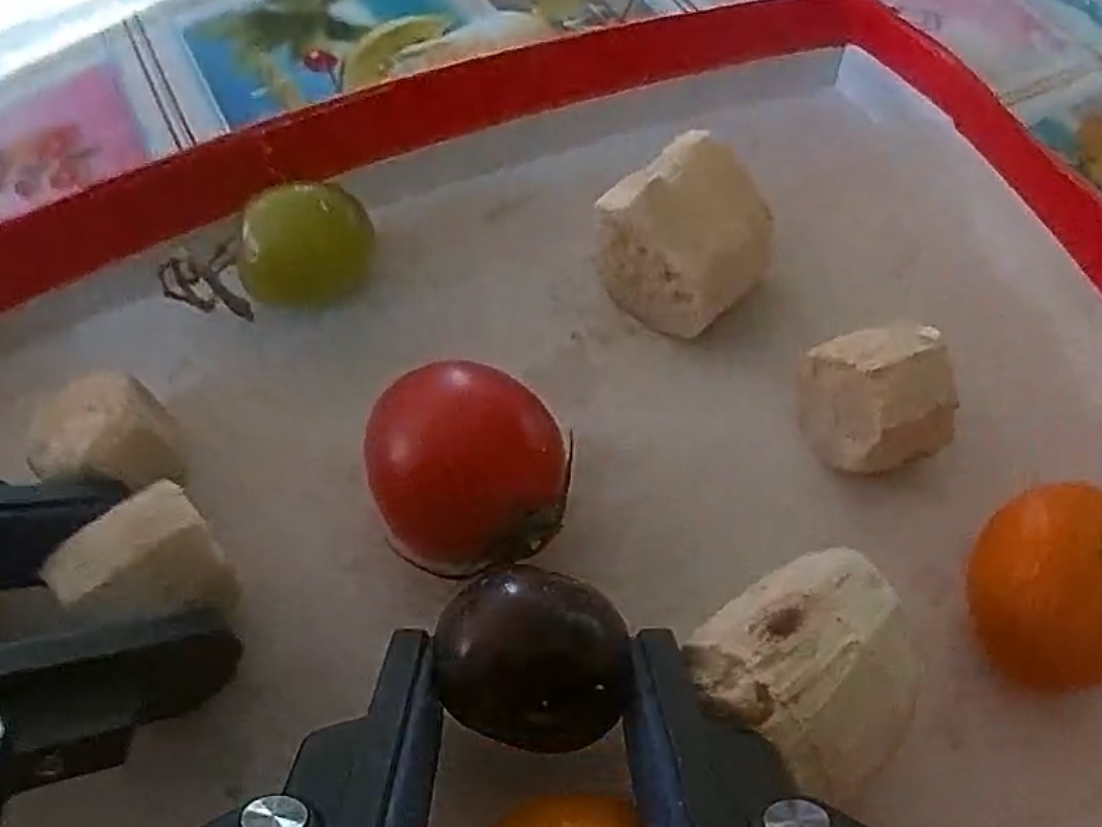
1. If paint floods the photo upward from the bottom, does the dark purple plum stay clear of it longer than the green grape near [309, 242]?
no
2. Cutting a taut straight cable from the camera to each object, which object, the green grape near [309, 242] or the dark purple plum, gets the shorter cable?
the dark purple plum
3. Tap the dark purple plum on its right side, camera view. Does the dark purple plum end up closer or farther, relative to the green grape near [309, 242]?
closer
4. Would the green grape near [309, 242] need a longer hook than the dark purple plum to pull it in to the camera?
yes
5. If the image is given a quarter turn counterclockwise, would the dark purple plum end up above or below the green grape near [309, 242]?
above
